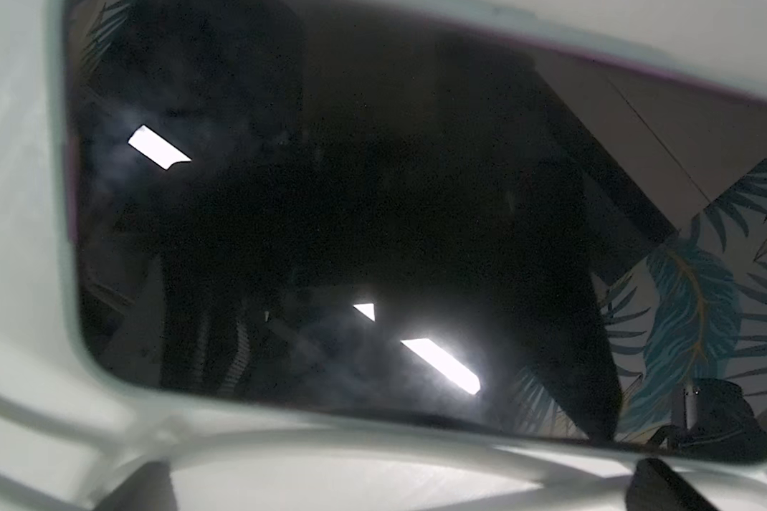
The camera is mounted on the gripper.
gripper approach offset of the phone near (416,206): 1.2 cm
Vertical end effector aim correction toward the phone near (416,206) (wrist cam): Up
lateral gap from the gripper to the phone near (416,206): Right: 0.3 cm
